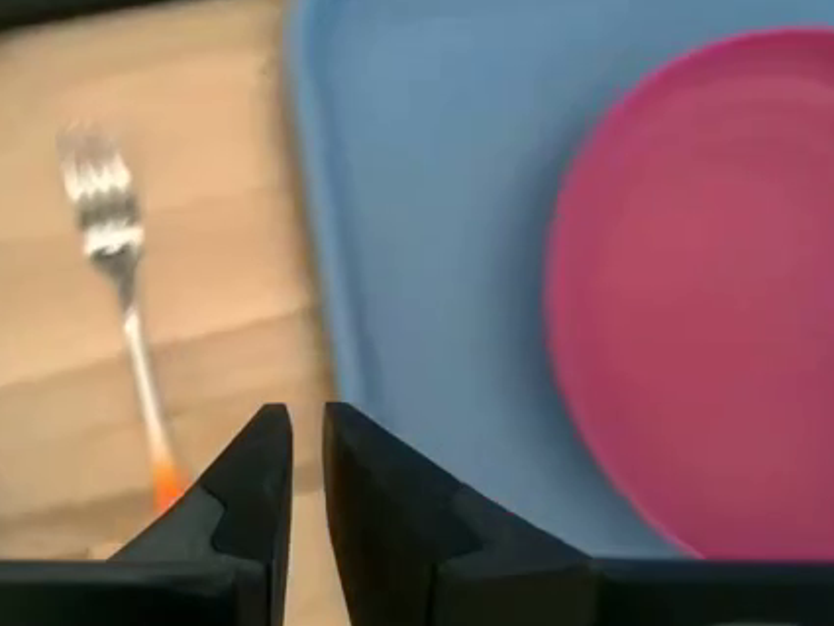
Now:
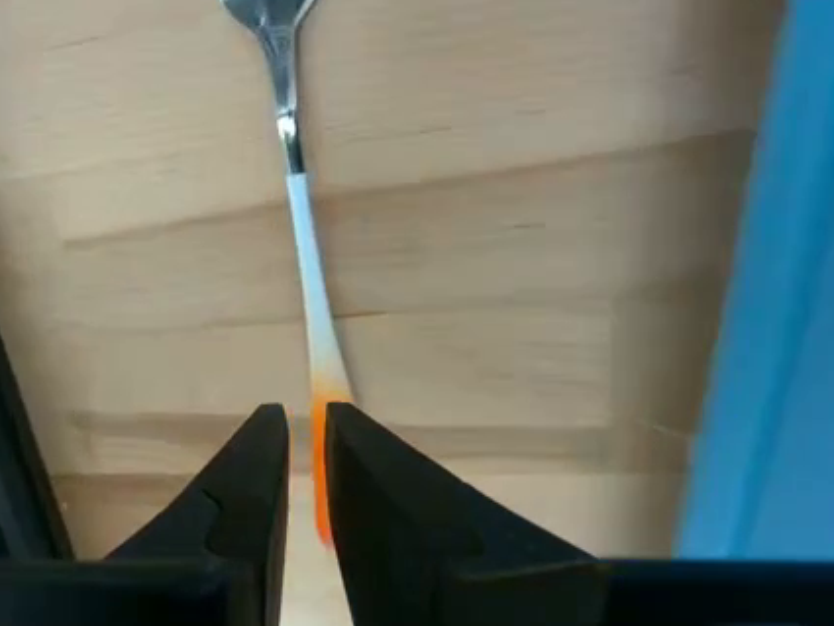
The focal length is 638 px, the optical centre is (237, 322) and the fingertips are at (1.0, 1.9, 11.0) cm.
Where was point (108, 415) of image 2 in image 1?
[11, 514]
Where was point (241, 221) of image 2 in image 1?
[100, 368]
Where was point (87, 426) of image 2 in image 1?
out of view
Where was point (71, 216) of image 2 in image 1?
out of view
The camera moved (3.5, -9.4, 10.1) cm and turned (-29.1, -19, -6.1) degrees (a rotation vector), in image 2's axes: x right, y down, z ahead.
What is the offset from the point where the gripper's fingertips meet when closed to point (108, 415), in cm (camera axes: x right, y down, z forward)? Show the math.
Same point in image 1: (11, 514)
Lens distortion: small
With the camera's turn undone = (11, 514) rotated by (29.1, 19, 6.1) degrees = (236, 166)
Shift in y = 166 - 415 = -249 px
Pixels from centre = 166 - 322 = -156 px
Depth = (focal length · move down - pixels from centre · move ahead) / shift = (638 · (-9.4) - (-156) · 10.1) / (-249) = (-5997.2 - (-1575.6)) / (-249) = -4421.6 / (-249) = 17.8 cm
Right of the camera = (x - centre x) · depth / focal length = (108 - 237) · 17.8 / 638 = -3.6 cm
Down from the camera = (y - centre y) · depth / focal length = (415 - 322) · 17.8 / 638 = 2.6 cm
Offset = (right, down, depth) - fingertips = (-3.6, 2.6, 17.8) - (1.0, 1.9, 11.0) = (-4.6, 0.7, 6.8) cm
Would the fingertips close on that exact spot? no
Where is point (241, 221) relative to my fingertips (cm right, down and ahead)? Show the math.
Same point in image 1: (100, 368)
Lens distortion: small
With the camera's turn undone = (100, 368) rotated by (29.1, 19, 6.1) degrees = (330, 19)
Shift in y = 19 - 221 = -202 px
Pixels from centre = 19 - 322 = -303 px
Depth = (focal length · move down - pixels from centre · move ahead) / shift = (638 · (-9.4) - (-303) · 10.1) / (-202) = (-5997.2 - (-3060.3)) / (-202) = -2936.9 / (-202) = 14.5 cm
Right of the camera = (x - centre x) · depth / focal length = (241 - 237) · 14.5 / 638 = 0.1 cm
Down from the camera = (y - centre y) · depth / focal length = (221 - 322) · 14.5 / 638 = -2.3 cm
Offset = (right, down, depth) - fingertips = (0.1, -2.3, 14.5) - (1.0, 1.9, 11.0) = (-0.9, -4.2, 3.5) cm
Would the fingertips close on that exact spot? no
